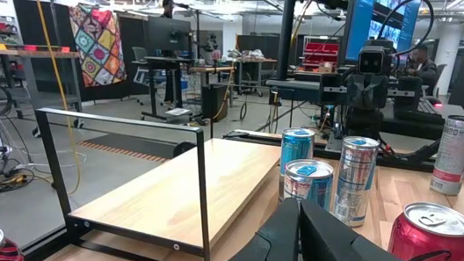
Which of the silver-and-blue can at <299, 137> and the red Coca-Cola can at <431, 240> is closer to the fingertips of the robot arm?
A) the red Coca-Cola can
B) the silver-and-blue can

A) the red Coca-Cola can

